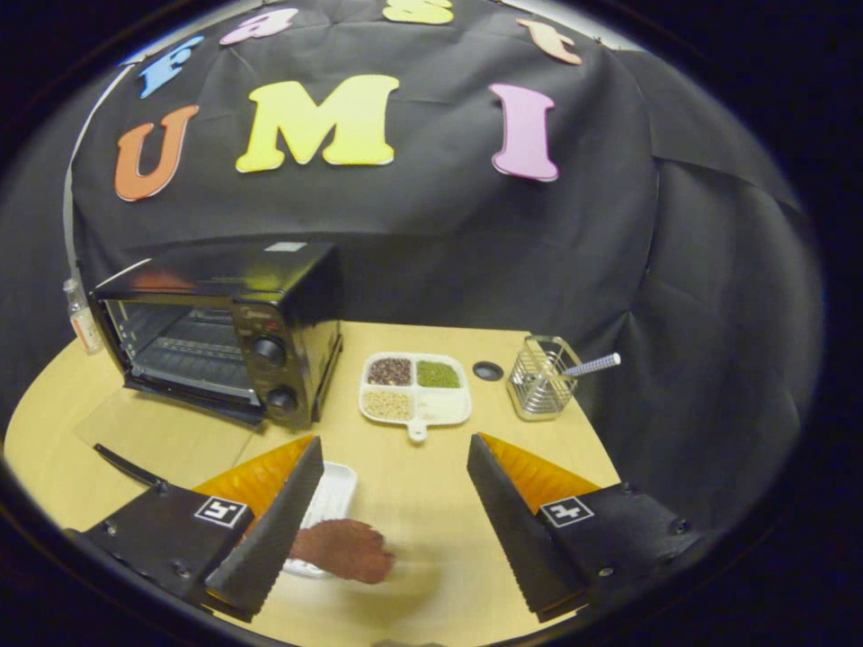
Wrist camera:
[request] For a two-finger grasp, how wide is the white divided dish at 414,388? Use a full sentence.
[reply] The true width of the white divided dish at 414,388 is 16 cm.
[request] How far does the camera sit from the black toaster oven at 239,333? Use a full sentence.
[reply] The camera sees the black toaster oven at 239,333 at a depth of 25 cm.
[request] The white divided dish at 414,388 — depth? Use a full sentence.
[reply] In camera coordinates, the white divided dish at 414,388 has a depth of 41 cm.
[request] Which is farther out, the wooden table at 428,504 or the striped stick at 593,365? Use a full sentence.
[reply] Of the wooden table at 428,504 and the striped stick at 593,365, the one farther from the camera is the striped stick.
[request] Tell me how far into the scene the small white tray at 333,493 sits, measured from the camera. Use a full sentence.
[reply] The z-distance from the camera to the small white tray at 333,493 is 24 cm.
